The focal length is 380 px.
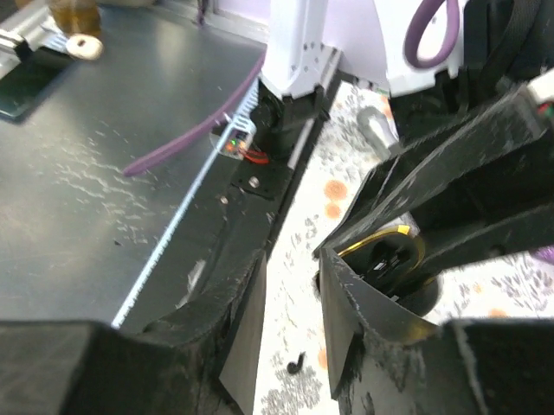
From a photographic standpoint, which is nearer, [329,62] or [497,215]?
[497,215]

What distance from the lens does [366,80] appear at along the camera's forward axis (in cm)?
75.2

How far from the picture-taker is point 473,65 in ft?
0.827

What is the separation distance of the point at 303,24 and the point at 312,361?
392 mm

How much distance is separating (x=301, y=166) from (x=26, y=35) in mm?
554

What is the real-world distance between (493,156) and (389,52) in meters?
0.166

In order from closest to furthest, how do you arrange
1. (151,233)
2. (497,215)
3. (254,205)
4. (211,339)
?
(211,339), (497,215), (151,233), (254,205)

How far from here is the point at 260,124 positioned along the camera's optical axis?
0.539 meters

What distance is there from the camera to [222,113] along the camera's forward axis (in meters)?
0.638

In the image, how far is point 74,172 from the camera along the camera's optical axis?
21.79 inches

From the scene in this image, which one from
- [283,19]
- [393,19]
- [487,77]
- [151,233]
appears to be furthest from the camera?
[151,233]

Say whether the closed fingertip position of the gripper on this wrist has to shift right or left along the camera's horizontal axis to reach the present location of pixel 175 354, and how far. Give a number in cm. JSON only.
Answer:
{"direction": "left", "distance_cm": 1.8}

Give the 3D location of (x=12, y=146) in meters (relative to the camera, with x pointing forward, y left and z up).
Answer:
(0.565, 0.388, 0.090)

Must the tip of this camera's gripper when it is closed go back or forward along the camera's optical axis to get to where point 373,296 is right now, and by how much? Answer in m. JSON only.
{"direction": "back", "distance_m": 0.056}

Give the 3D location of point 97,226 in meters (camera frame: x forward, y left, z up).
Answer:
(0.513, 0.241, -0.025)

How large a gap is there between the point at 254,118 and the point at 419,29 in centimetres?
32.5

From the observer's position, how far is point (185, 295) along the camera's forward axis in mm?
477

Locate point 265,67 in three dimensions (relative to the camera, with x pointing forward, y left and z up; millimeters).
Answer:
(473, 14, 176)

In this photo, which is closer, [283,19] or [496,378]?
[496,378]

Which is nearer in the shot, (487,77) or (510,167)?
(510,167)

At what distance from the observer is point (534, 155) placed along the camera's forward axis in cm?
16.7

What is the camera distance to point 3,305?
0.447 m

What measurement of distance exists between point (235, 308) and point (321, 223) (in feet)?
1.567

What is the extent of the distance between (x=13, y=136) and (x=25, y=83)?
112 mm

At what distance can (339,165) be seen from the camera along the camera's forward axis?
0.620 meters

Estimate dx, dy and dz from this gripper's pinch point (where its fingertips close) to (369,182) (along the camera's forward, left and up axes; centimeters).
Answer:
(8.1, -5.1, 3.5)

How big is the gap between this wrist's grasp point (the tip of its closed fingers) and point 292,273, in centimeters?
36.9
